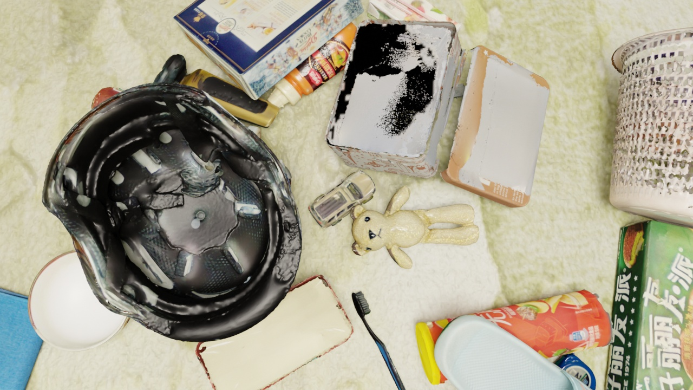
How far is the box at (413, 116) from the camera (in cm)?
61.4
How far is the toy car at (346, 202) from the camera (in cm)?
63.2
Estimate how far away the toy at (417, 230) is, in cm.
61.1
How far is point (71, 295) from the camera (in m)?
0.553
